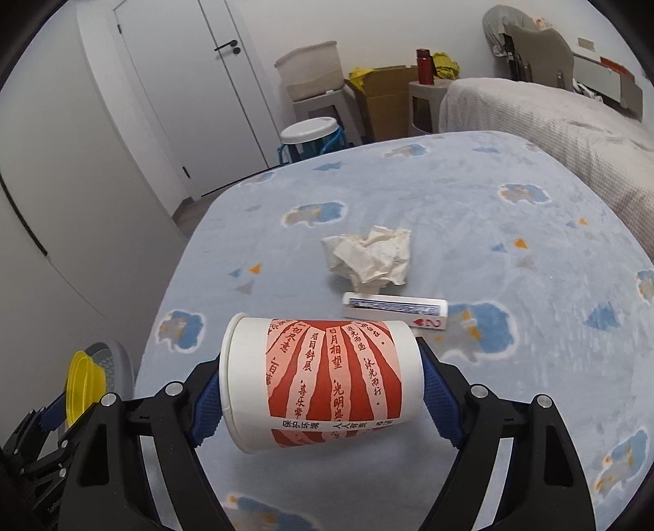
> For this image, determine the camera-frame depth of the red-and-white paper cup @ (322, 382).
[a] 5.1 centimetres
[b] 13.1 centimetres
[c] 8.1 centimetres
c
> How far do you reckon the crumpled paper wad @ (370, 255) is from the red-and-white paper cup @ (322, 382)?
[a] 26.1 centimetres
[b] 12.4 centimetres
b
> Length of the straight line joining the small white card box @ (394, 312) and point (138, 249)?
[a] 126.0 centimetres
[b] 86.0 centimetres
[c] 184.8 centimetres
b
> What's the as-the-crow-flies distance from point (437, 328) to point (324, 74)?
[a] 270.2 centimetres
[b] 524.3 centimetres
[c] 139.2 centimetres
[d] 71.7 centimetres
c
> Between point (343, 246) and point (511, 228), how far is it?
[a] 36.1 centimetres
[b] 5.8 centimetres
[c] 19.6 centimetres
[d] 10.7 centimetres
c
